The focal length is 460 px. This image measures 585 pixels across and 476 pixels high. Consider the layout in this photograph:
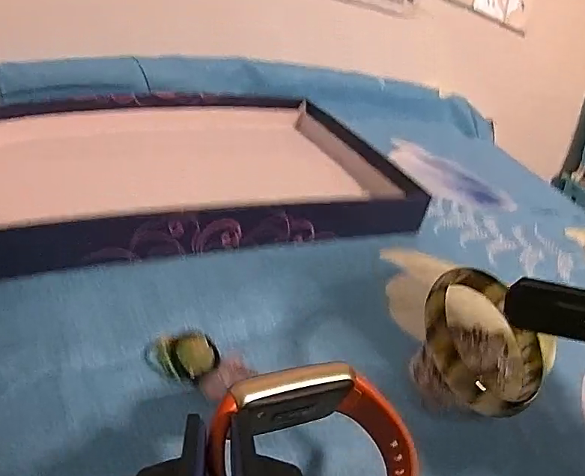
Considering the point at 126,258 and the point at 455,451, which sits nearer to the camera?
the point at 455,451

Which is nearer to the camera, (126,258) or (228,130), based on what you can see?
(126,258)

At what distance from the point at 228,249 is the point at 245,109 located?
20.3 centimetres

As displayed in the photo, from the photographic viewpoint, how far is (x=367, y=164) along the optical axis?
0.37m

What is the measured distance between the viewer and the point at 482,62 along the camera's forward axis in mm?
672

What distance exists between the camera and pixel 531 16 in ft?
2.17

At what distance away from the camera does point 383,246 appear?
0.996ft

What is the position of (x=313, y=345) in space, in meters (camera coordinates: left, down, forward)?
(-0.010, 0.050, 0.211)

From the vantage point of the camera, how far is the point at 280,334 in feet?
0.69

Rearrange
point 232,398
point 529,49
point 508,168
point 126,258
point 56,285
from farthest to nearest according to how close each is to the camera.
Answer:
point 529,49 > point 508,168 > point 126,258 > point 56,285 > point 232,398

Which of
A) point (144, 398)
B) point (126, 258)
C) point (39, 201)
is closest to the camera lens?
point (144, 398)

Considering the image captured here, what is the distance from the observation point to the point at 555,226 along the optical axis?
1.436 feet

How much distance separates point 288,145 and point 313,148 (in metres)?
0.03

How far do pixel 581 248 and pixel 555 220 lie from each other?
0.162ft

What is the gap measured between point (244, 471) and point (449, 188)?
0.39 m

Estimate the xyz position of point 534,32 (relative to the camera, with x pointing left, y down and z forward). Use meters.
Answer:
(-0.444, -0.378, 0.688)

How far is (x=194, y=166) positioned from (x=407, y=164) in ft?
0.72

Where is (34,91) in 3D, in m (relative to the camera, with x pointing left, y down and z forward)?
(0.235, -0.149, 0.373)

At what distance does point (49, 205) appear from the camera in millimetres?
253

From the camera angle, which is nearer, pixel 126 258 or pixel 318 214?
pixel 126 258

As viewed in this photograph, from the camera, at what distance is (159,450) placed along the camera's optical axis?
0.480 ft

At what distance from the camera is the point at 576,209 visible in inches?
20.01

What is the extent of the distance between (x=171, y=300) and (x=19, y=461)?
0.10 meters
